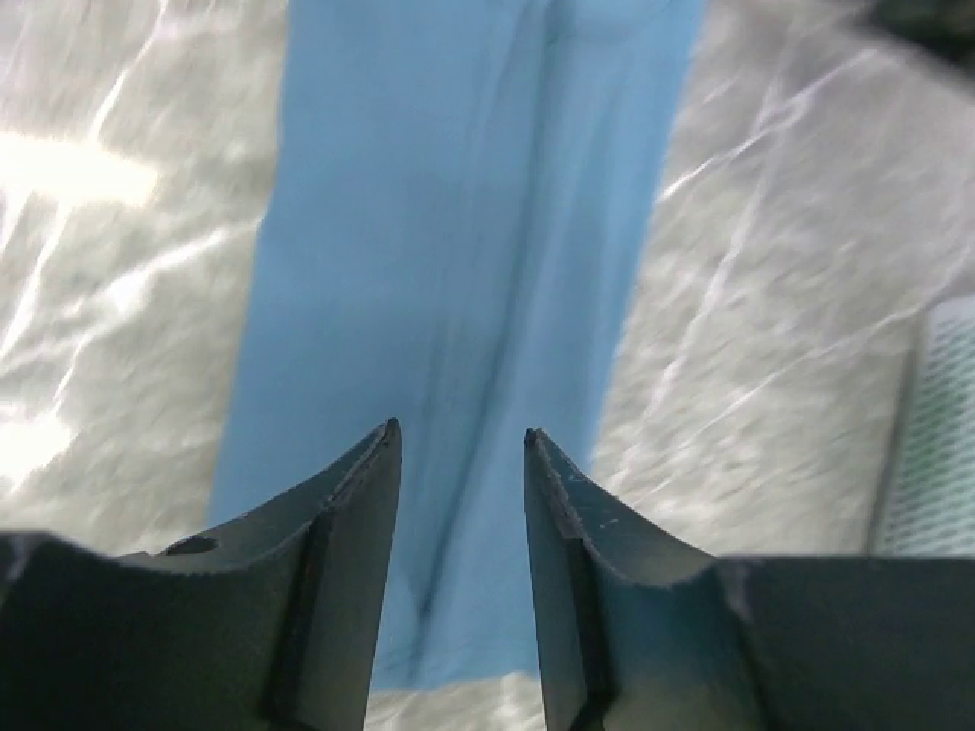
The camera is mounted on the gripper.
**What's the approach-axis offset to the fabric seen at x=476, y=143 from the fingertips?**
~16.9 cm

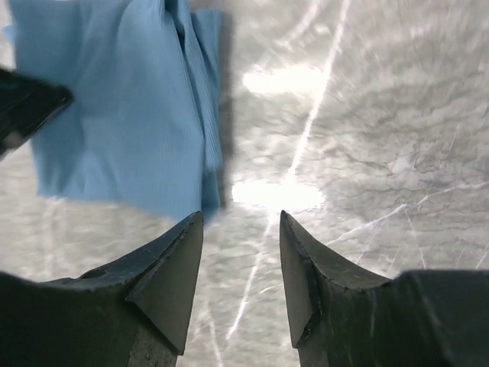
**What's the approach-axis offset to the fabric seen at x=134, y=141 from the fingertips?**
~11.6 cm

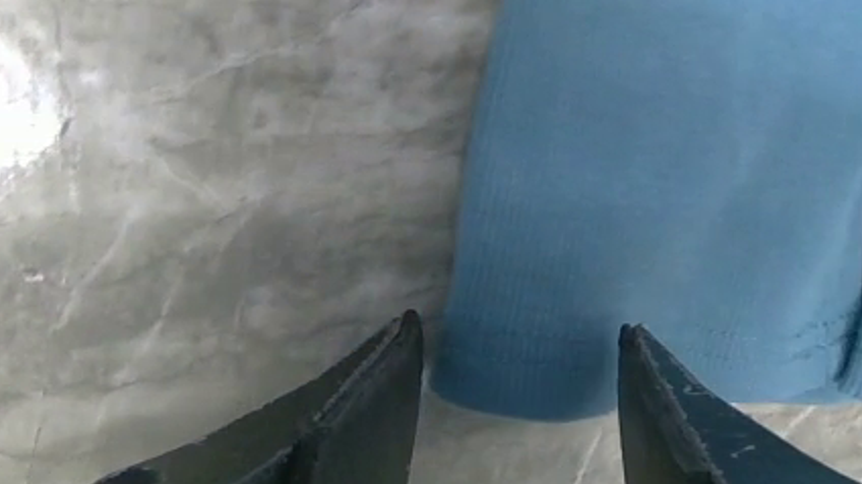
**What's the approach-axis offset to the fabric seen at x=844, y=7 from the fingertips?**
~6.4 cm

